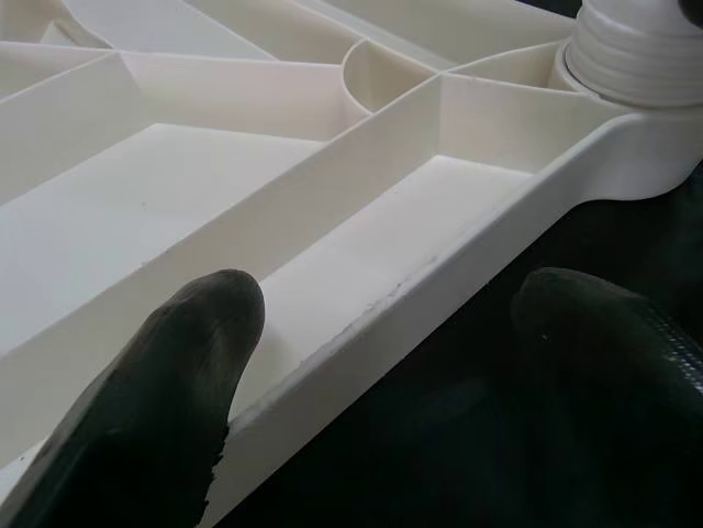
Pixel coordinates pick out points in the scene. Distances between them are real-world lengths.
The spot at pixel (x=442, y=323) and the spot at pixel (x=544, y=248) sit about 5 cm from each other.
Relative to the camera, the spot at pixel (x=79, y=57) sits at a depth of 19 cm.
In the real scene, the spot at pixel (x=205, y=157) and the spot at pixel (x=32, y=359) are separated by 11 cm, point to point.
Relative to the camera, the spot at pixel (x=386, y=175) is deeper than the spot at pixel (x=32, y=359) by 6 cm.
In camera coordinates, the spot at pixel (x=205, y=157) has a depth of 18 cm.
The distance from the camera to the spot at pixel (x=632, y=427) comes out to 6 cm.
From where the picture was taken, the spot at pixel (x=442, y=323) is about 13 cm away.
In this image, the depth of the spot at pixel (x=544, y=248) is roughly 14 cm.
